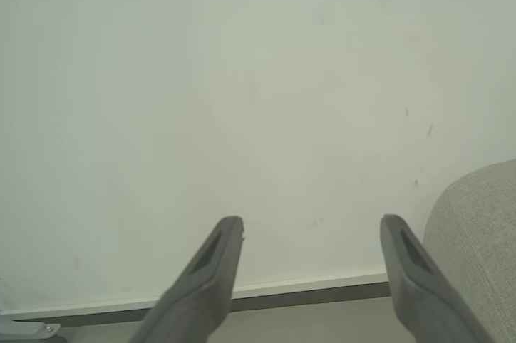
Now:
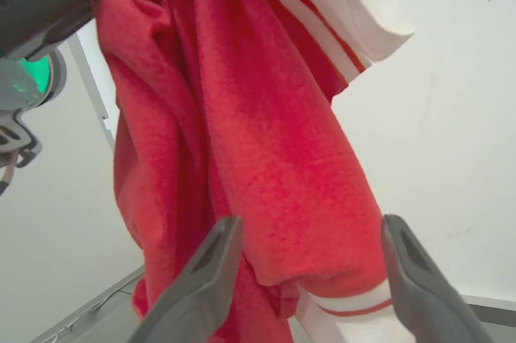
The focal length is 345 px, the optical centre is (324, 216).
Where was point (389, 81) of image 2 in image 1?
[204, 82]
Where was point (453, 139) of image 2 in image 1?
[282, 131]
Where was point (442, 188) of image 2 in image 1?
[285, 182]
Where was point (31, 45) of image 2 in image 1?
moved
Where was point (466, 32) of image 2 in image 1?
[265, 24]
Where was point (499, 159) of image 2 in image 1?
[328, 143]
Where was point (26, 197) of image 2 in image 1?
out of view
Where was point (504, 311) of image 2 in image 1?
[371, 284]
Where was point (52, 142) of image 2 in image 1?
out of view
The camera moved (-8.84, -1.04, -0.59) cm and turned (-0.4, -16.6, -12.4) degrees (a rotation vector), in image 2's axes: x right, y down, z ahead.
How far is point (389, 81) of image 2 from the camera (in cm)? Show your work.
Match in image 1: (204, 82)
Lens distortion: small
With the camera's turn undone = (204, 82) rotated by (0.4, 16.6, 12.4) degrees = (337, 74)
Parallax in x = 337 − 389 = -52 px
Pixels from centre = 337 − 324 = 13 px
Depth = (focal length × move right − pixels from centre × move ahead) / parallax = (345 × (-8.84) − 13 × (-0.59)) / (-52) = (-3049.8 − (-7.67)) / (-52) = -3042.13 / (-52) = 58.5 cm
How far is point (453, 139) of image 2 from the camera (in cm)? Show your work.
Match in image 1: (282, 131)
Lens distortion: small
With the camera's turn undone = (282, 131) rotated by (0.4, 16.6, 12.4) degrees = (402, 131)
Parallax in x = 402 − 453 = -51 px
Pixels from centre = 402 − 324 = 78 px
Depth = (focal length × move right − pixels from centre × move ahead) / parallax = (345 × (-8.84) − 78 × (-0.59)) / (-51) = (-3049.8 − (-46.02)) / (-51) = -3003.78 / (-51) = 58.9 cm
